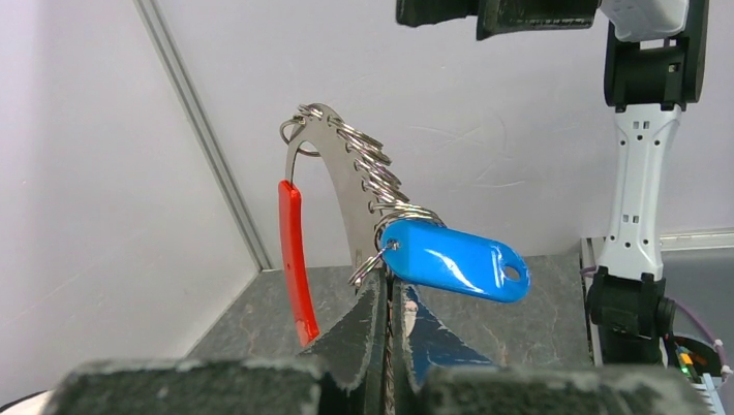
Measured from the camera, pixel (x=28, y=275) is 665 millimeters away.
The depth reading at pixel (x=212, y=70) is 915 millimeters.
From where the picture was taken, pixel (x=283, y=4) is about 806 millimeters away.
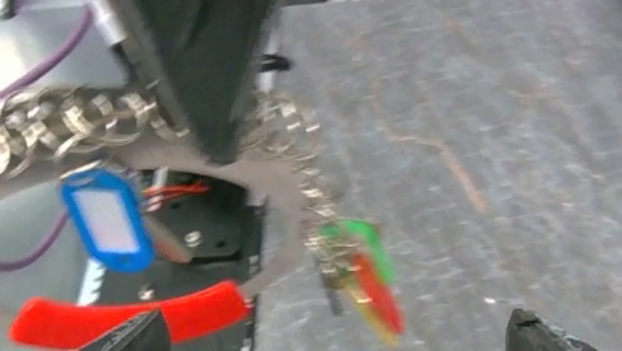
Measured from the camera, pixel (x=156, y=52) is 198 millimeters away.
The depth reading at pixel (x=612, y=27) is 619 millimeters.
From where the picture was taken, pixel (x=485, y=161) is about 522 millimeters away.
